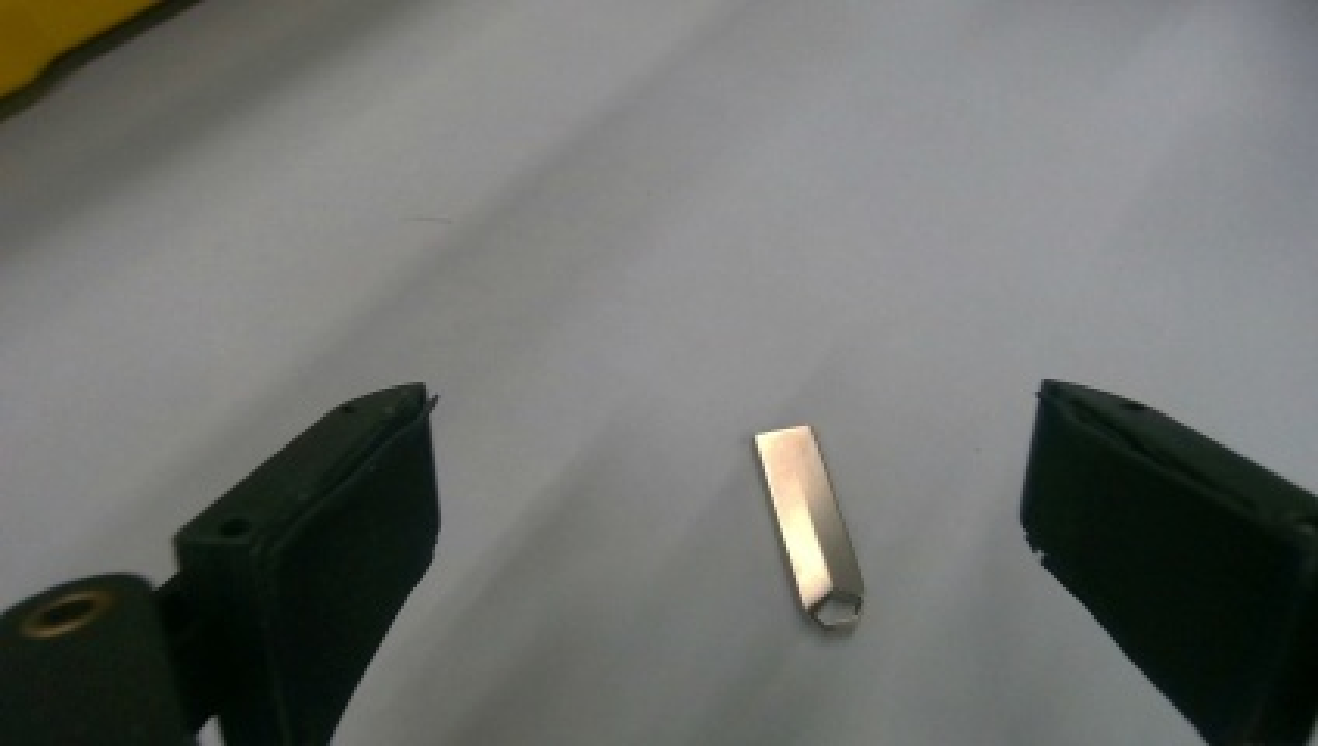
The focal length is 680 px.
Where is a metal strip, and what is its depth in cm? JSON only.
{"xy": [806, 520], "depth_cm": 12.9}
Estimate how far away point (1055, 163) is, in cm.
17.4
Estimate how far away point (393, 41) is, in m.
0.191
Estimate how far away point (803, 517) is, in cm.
12.9
